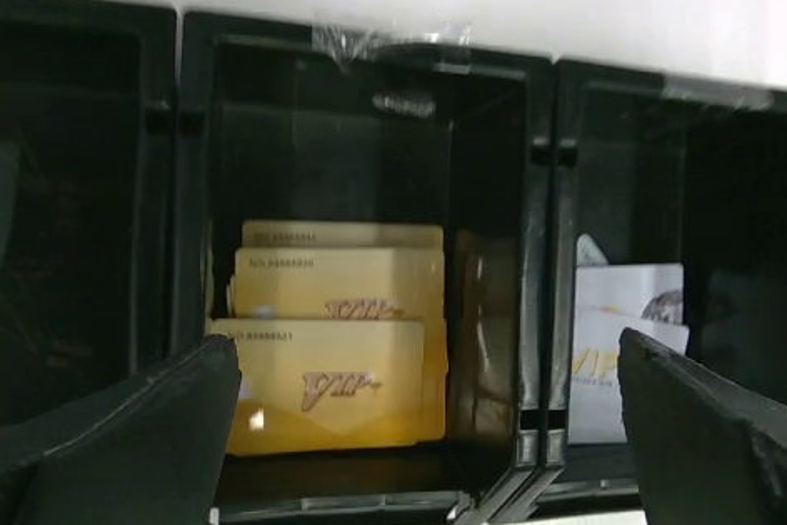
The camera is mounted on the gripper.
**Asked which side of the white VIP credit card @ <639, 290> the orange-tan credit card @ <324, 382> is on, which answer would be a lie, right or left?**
right

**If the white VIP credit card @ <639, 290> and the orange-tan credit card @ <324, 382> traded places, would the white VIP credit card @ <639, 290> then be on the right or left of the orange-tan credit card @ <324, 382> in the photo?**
left

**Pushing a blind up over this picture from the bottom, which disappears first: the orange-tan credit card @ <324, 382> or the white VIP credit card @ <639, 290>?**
the orange-tan credit card

